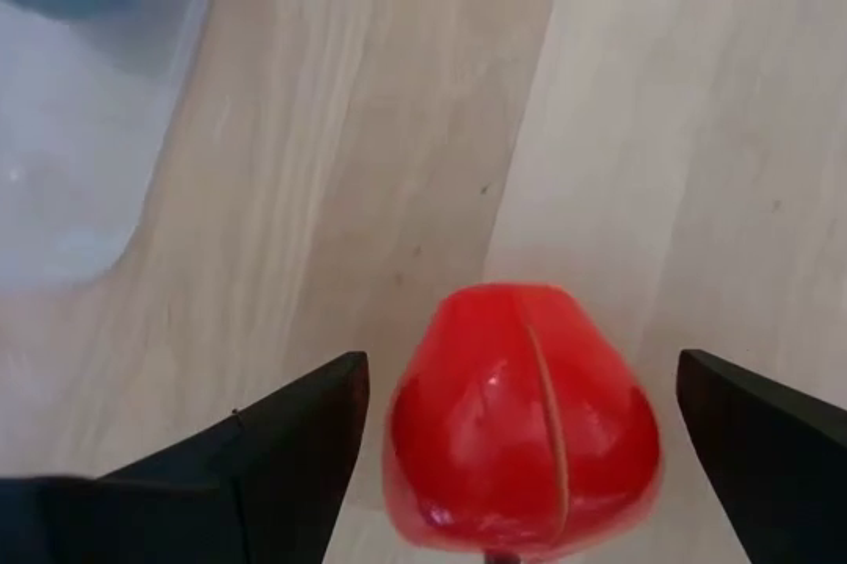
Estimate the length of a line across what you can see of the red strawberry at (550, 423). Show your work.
Actual size ≈ 4.9 cm
Opposite edges: (386, 423), (656, 423)
Apparent size = 656 − 386 = 270 px
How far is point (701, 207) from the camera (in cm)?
13.2
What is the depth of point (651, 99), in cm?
13.2
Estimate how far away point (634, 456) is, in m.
0.085
